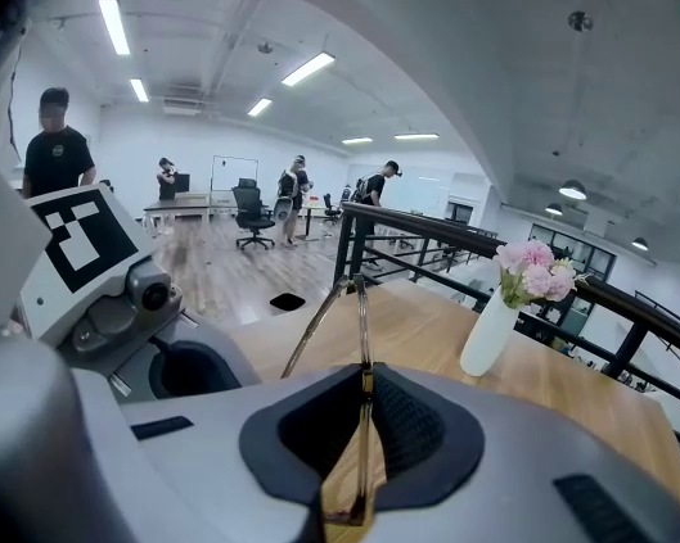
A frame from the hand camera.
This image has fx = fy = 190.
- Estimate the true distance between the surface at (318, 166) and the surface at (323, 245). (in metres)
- 2.87 meters
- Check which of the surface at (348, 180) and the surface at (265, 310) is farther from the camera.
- The surface at (348, 180)
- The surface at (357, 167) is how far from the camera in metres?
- 5.05 meters
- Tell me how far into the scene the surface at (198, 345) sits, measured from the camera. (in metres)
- 0.11 meters
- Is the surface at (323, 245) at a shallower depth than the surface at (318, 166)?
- Yep
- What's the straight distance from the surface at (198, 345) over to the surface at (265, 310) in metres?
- 1.74 meters
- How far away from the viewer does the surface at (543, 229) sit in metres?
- 3.70 meters
